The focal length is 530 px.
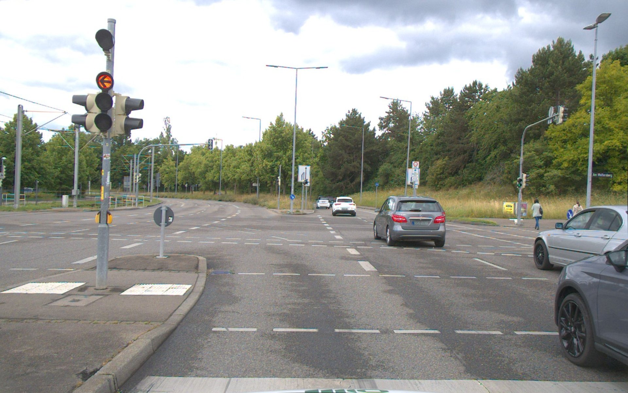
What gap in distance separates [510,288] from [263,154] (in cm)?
5340

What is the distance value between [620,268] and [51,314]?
6166 millimetres

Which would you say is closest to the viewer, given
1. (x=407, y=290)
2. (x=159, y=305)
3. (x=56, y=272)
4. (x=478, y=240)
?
(x=159, y=305)

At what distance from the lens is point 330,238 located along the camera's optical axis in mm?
18869

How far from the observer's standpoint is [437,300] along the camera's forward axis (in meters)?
7.86

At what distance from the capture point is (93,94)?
7.76 metres

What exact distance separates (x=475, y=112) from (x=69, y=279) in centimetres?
6413

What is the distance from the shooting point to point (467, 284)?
30.4 ft

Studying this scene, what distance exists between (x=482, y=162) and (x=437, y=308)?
206ft

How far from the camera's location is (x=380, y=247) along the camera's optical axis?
1562cm

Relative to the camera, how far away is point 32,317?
20.5 ft

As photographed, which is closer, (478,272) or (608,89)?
(478,272)

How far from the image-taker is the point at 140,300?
730 cm

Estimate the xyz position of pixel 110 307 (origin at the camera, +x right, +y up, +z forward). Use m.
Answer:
(-2.70, -1.40, 6.82)

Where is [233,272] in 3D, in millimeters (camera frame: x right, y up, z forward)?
(-1683, -1476, 10369)

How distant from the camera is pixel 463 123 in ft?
231

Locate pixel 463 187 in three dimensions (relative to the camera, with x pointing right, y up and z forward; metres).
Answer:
(18.48, 0.70, 67.51)

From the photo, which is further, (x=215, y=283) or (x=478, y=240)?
(x=478, y=240)

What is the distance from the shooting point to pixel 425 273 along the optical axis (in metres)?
10.5

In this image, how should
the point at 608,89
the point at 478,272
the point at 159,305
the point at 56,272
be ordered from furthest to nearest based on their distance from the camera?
1. the point at 608,89
2. the point at 478,272
3. the point at 56,272
4. the point at 159,305

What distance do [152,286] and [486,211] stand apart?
34524 mm

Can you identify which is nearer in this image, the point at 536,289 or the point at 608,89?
the point at 536,289

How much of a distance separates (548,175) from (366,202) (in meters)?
31.2
